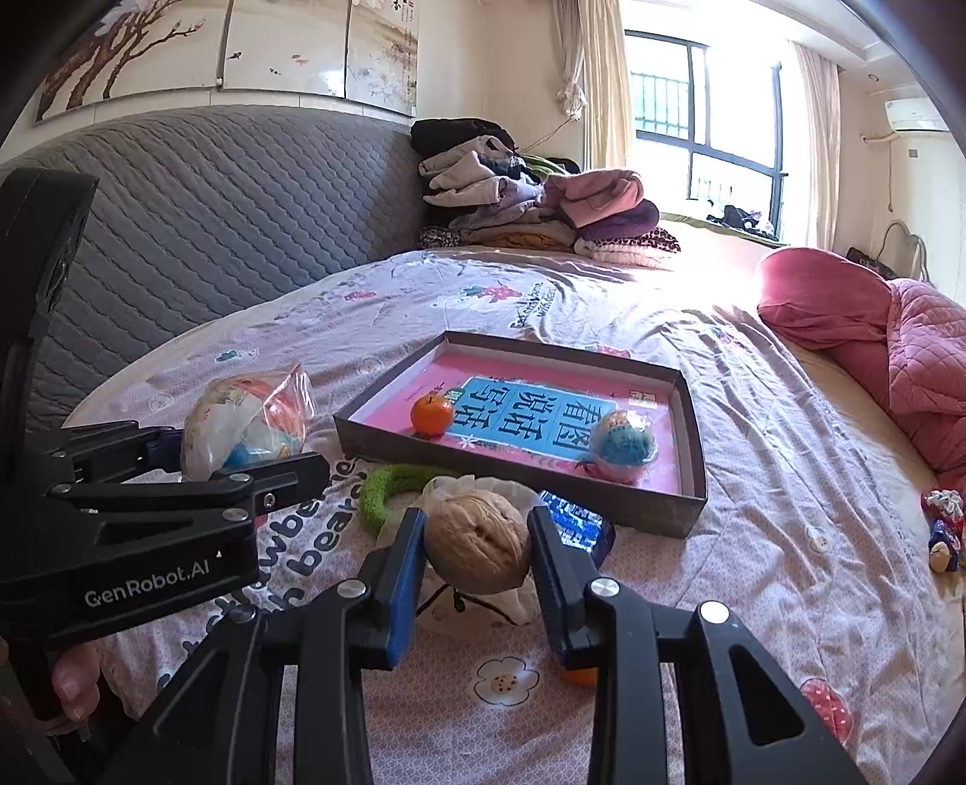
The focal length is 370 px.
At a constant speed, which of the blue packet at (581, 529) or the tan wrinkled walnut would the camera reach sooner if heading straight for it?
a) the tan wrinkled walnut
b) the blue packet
a) the tan wrinkled walnut

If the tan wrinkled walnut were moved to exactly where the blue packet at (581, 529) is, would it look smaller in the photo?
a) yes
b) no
a) yes

